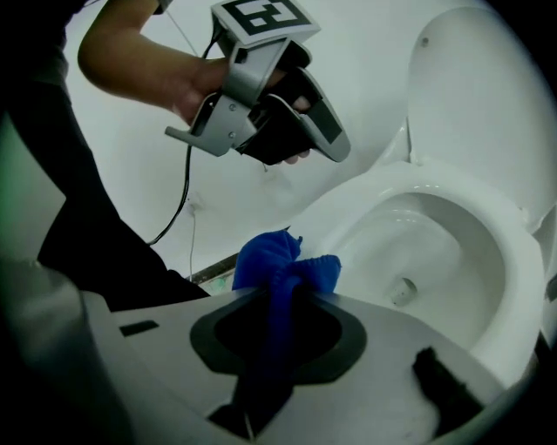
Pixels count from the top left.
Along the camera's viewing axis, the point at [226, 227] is 59.5 centimetres out.
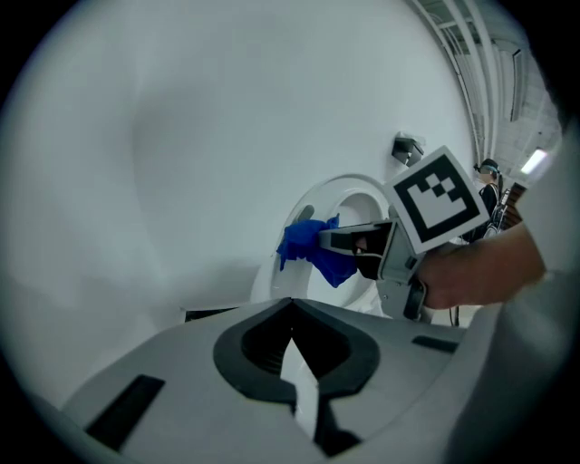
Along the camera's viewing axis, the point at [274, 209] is 50.2 centimetres out.
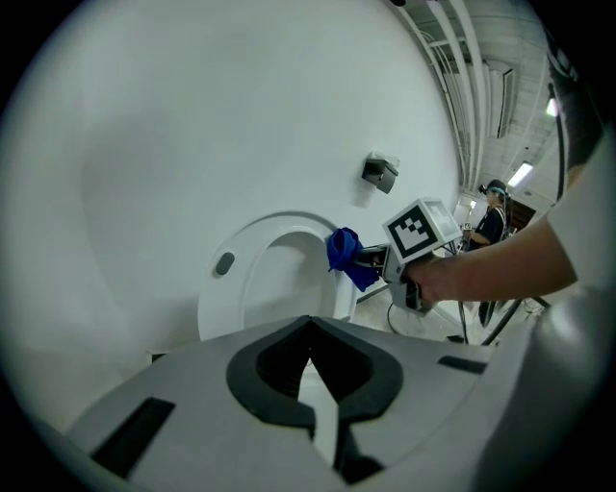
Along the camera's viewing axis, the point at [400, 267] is 18.2 centimetres out.
